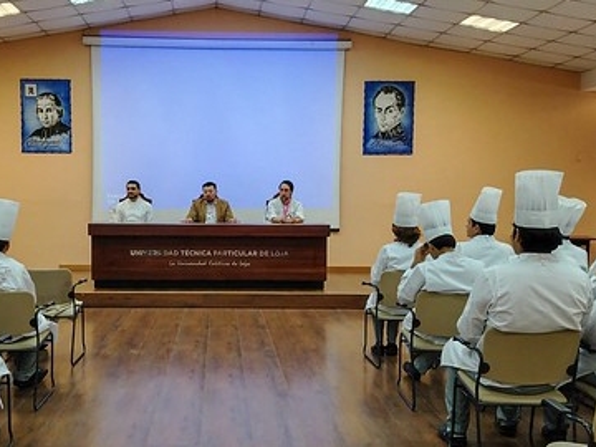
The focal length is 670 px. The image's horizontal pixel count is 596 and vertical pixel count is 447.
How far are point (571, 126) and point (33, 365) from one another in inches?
340

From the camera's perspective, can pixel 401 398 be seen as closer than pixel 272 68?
Yes

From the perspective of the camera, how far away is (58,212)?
9.35m

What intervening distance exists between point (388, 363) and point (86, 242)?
563cm

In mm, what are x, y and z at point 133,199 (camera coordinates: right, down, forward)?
(-2045, -299, 8183)

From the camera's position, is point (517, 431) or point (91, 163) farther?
point (91, 163)

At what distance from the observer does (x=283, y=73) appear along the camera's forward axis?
947 cm

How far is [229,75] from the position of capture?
9372 mm

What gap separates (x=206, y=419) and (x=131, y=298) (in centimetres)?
353

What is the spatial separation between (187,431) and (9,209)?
182cm

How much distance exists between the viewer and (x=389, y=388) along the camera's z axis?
4.57 m

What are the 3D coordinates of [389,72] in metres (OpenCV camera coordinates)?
(1.30, -2.17, 9.83)

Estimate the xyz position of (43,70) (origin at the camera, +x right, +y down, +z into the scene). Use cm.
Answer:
(-358, -217, 917)

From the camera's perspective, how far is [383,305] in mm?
5117

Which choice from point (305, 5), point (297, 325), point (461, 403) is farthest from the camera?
point (305, 5)

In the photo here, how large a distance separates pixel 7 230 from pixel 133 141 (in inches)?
206

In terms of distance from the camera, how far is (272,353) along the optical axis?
5.39 metres

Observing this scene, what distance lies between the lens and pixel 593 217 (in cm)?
1047

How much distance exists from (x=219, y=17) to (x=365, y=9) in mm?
2208

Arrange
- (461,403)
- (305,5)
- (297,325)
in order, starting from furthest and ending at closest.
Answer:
1. (305,5)
2. (297,325)
3. (461,403)

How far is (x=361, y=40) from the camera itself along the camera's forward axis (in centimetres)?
973

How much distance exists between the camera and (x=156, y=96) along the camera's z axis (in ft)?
30.4

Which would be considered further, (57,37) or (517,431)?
(57,37)
